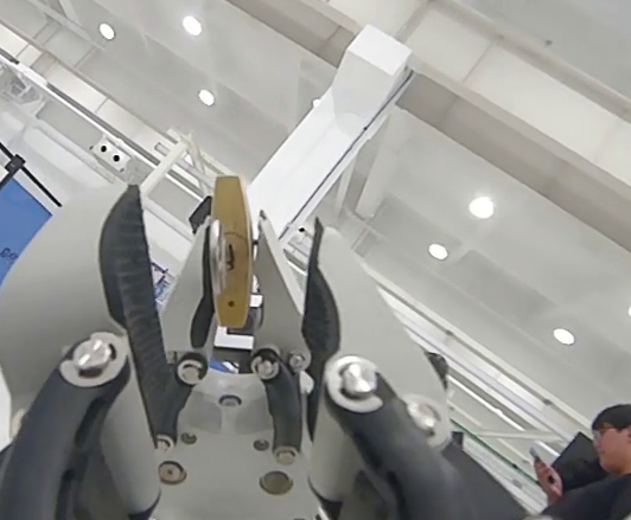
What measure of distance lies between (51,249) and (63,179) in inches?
268.13

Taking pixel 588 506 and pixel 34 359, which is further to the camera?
pixel 588 506

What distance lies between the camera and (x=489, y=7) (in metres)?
5.397

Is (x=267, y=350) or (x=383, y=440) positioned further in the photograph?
(x=267, y=350)

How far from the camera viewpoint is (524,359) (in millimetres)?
7314

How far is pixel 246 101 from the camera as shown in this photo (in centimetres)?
694.8

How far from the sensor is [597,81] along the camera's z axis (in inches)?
209.37

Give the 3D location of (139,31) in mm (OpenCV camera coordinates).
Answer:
(-2184, -2855, 6786)

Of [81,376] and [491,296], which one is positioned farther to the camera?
[491,296]

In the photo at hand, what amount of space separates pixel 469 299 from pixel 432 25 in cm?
343.1

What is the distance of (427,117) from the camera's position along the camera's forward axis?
18.670 ft

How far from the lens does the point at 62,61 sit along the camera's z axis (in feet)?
23.074

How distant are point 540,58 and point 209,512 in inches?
234.54

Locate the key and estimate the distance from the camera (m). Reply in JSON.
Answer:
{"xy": [230, 233], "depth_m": 0.157}

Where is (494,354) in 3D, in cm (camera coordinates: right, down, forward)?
(221.0, 117.9, 731.1)

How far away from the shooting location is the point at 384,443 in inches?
3.45

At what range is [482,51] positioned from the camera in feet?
17.731

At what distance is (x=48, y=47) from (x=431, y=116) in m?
5.030
